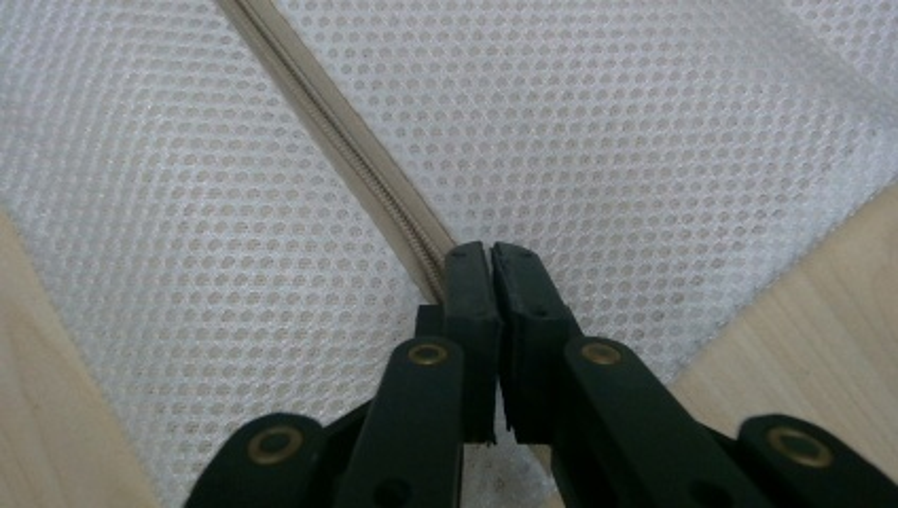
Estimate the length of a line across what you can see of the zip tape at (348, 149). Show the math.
Real size ~ 1.1 cm
Edge pixels: (325, 153), (365, 125)
Apparent size = sqrt((365 - 325)**2 + (153 - 125)**2) = 49 px
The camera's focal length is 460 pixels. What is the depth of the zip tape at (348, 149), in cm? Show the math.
Depth = focal length * real size / apparent size = 460 * 1.1 / 49 = 10.3 cm
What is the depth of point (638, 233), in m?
0.100
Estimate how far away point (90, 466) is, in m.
0.108
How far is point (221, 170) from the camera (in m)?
0.102
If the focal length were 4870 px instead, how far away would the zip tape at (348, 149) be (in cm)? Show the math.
Depth = focal length * real size / apparent size = 4870 * 1.1 / 49 = 109.3 cm
